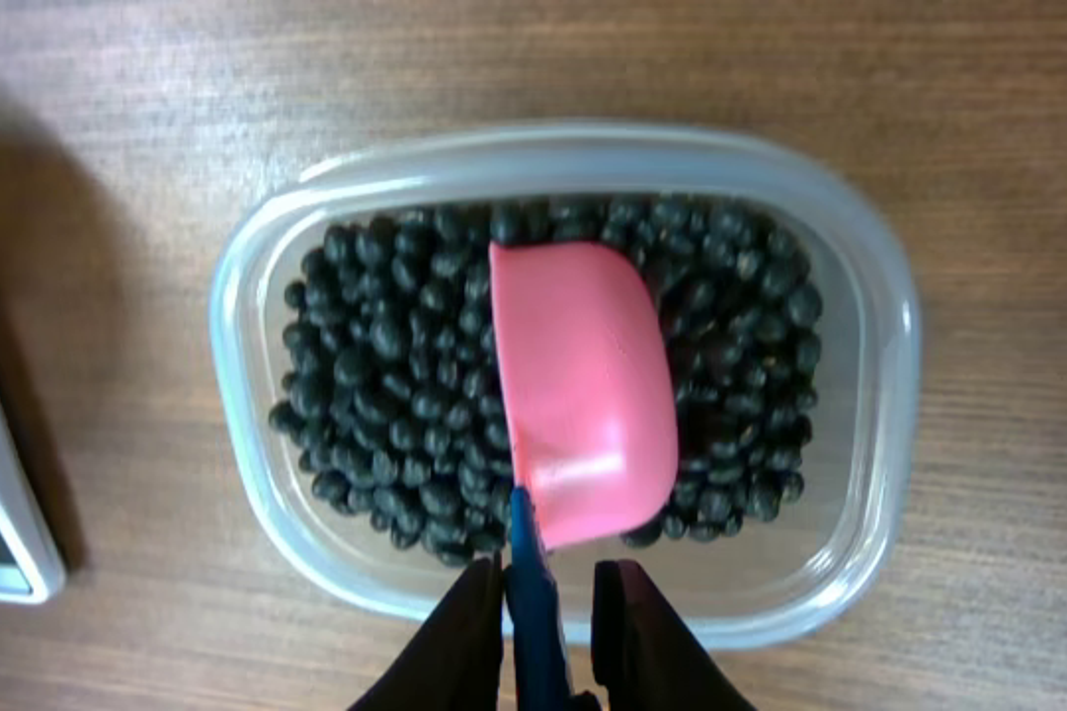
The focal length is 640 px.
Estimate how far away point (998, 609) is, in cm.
21.3
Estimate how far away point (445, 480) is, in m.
0.173
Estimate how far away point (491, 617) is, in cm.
8.1
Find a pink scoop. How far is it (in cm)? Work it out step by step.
Position in the image: (583, 364)
Edges: (505, 399), (668, 376)
Size in pixels = sqrt((668 - 505)**2 + (399 - 376)**2) = 165 px
Real size ~ 3.6 cm
Distance from the camera = focal length * real size / size in pixels = 640 * 3.6 / 165 = 14.0 cm
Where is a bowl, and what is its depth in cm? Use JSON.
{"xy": [763, 585], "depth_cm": 15.4}
